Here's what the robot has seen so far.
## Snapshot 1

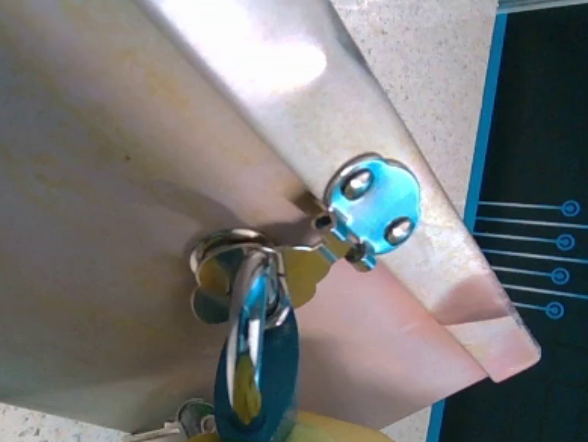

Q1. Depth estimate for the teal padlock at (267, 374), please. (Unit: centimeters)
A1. 7.7 centimetres.

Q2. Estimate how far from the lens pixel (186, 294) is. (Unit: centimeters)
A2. 9.4 centimetres.

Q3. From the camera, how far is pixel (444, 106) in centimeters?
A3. 57.7 centimetres.

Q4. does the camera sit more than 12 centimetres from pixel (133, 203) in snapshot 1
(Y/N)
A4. N.

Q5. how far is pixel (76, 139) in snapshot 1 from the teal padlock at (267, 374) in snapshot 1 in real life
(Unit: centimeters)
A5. 3.8 centimetres.

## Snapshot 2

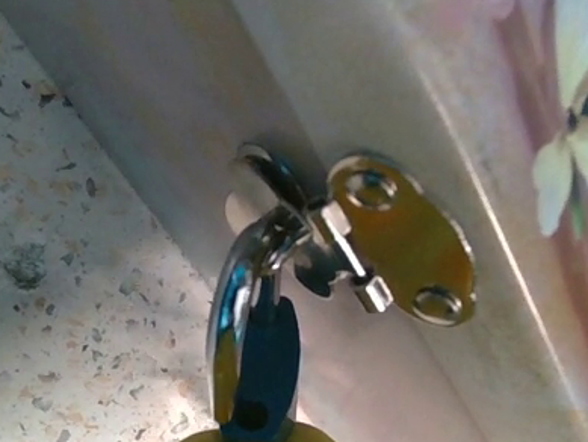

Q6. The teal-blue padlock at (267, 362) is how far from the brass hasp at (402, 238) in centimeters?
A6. 2.8 centimetres.

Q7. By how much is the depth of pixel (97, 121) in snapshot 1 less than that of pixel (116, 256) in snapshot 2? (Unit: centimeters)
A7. 5.7 centimetres.

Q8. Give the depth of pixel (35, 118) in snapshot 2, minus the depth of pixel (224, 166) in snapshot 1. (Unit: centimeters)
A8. 3.7 centimetres.

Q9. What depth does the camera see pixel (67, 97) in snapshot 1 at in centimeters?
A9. 6.0 centimetres.

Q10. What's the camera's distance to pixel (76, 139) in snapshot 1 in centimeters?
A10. 6.4 centimetres.

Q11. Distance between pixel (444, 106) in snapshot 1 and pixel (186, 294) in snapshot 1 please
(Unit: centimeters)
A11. 52.3 centimetres.

